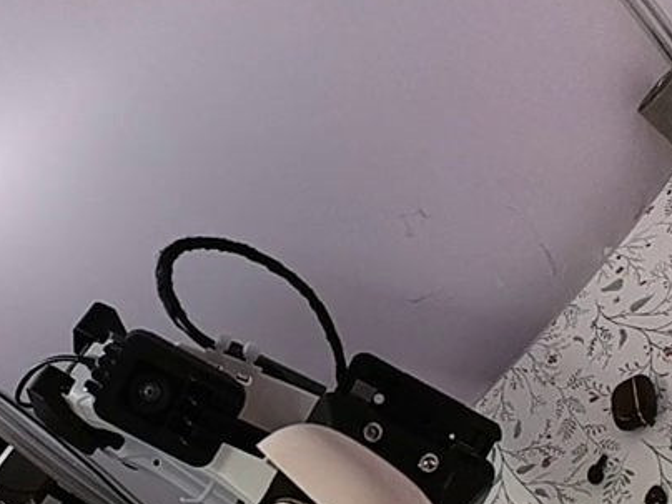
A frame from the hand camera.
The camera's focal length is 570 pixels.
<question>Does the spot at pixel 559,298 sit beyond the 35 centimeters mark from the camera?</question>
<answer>yes</answer>
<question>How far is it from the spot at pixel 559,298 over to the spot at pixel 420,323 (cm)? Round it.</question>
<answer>around 21 centimeters</answer>
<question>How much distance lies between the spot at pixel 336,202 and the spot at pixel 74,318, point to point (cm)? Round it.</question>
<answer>around 37 centimeters</answer>
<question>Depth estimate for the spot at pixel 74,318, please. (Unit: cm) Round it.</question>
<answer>around 67 centimeters</answer>
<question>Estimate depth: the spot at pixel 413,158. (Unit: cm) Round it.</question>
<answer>around 69 centimeters</answer>
